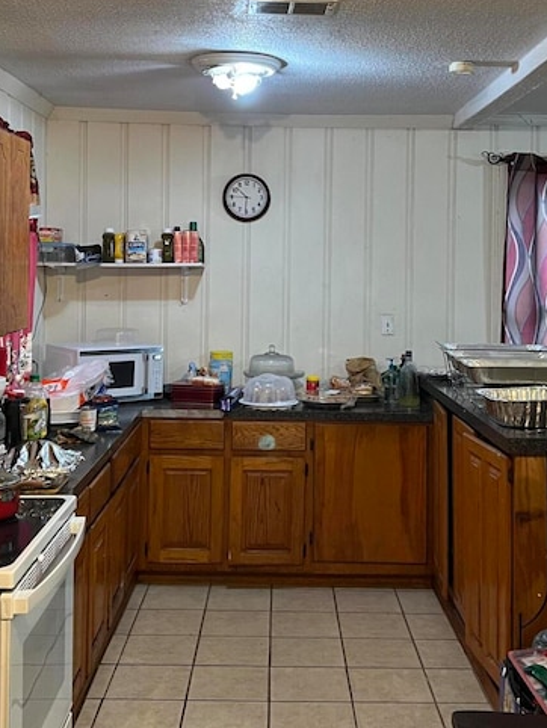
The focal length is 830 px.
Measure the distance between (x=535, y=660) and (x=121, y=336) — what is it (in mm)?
2816

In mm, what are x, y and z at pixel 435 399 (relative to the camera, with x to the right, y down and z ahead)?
(760, 159, 3936)

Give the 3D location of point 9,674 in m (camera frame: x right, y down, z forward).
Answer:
(-0.58, 0.67, 1.88)

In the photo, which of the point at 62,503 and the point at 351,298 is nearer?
the point at 62,503

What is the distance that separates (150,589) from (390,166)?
251 cm

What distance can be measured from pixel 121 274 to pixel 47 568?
103 inches

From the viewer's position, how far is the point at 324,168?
447 centimetres

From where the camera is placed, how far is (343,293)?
4.56m

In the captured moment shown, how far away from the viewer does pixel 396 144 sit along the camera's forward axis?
4456mm

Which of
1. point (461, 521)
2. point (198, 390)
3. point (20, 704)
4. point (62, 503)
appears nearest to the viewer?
point (20, 704)

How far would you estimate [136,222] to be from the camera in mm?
4446

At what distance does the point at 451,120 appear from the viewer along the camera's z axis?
4381 millimetres

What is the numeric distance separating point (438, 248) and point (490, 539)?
194 cm

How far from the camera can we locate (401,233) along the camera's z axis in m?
4.52

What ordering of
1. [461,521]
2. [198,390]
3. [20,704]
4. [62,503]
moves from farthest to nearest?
[198,390], [461,521], [62,503], [20,704]

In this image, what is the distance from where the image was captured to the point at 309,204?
4497mm

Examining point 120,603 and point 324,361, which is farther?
point 324,361

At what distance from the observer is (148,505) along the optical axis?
13.4 feet

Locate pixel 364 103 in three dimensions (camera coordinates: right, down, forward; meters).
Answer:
(0.46, -1.31, 4.04)

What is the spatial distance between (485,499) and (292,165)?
2.19 m

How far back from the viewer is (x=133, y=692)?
318 cm

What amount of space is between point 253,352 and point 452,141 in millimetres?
1595

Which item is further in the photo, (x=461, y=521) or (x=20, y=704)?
(x=461, y=521)
